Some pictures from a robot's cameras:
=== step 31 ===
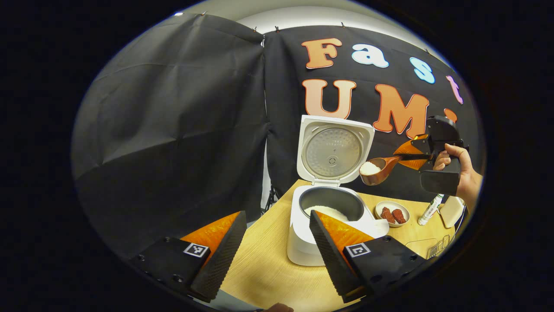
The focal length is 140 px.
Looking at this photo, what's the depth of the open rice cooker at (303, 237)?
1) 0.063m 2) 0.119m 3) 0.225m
3)
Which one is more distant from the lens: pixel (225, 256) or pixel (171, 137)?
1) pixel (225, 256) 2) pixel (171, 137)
2)
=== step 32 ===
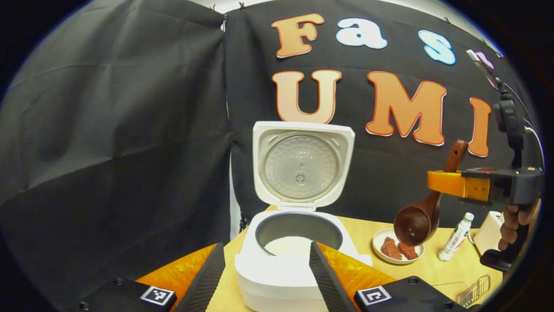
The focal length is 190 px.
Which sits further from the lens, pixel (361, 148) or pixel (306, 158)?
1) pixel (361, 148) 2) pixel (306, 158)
1)
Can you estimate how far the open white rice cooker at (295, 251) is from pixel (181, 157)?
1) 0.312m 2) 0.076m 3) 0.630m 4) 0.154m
3)
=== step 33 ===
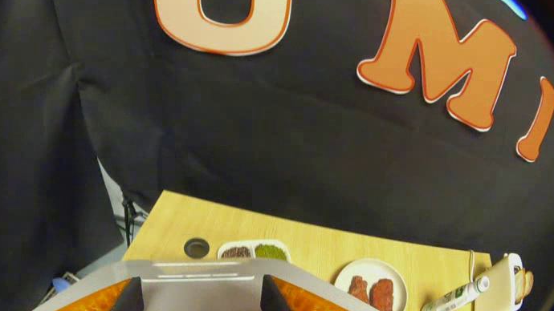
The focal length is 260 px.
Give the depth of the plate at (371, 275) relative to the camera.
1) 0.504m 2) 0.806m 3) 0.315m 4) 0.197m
1)
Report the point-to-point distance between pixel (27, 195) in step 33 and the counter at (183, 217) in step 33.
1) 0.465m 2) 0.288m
1)
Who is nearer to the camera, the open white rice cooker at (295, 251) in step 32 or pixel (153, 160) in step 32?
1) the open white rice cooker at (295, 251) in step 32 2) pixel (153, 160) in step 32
1)
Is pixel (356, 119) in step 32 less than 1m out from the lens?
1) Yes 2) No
1)
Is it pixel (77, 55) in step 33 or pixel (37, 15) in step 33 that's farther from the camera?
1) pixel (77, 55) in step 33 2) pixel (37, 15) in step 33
1)
